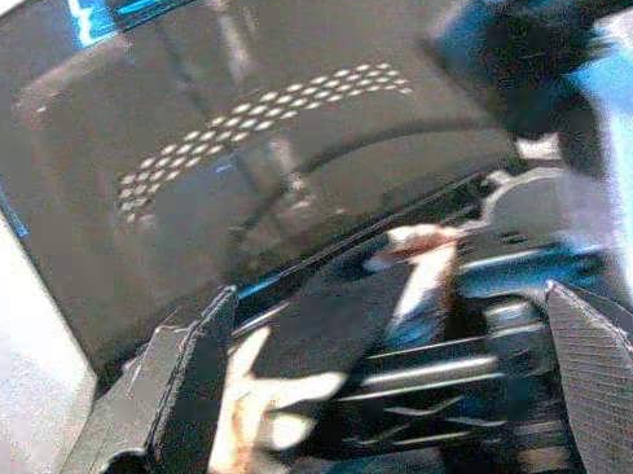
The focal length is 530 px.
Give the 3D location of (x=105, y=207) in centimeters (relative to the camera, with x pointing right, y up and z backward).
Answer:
(-17.0, 2.4, -42.6)

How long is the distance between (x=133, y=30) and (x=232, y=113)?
0.314 feet

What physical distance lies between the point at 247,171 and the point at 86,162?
12.8 cm

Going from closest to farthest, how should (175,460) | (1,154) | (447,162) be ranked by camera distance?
(175,460)
(1,154)
(447,162)

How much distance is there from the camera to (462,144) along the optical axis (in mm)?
507

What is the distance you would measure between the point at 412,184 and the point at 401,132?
51 millimetres

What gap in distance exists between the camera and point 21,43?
15.34 inches

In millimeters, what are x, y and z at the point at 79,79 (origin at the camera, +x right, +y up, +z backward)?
(-181, 120, -401)

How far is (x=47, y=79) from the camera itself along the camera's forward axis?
0.397 meters

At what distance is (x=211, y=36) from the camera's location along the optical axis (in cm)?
41.7

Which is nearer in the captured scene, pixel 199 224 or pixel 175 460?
pixel 175 460

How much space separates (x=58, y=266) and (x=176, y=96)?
6.55 inches

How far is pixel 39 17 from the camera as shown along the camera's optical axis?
1.276 ft

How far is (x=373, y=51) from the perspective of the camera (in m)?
0.457

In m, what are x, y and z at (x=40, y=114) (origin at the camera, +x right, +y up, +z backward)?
(-0.209, 0.093, -0.400)

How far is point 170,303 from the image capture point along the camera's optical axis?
0.459 m

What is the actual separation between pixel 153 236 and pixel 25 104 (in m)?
0.137

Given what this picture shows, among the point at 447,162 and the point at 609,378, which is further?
the point at 447,162

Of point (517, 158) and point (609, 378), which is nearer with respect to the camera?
point (609, 378)

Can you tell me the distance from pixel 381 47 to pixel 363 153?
9.4 centimetres

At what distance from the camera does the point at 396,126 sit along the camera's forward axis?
0.482 m

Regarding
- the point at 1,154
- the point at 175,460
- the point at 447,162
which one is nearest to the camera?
the point at 175,460

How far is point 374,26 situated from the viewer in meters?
0.452
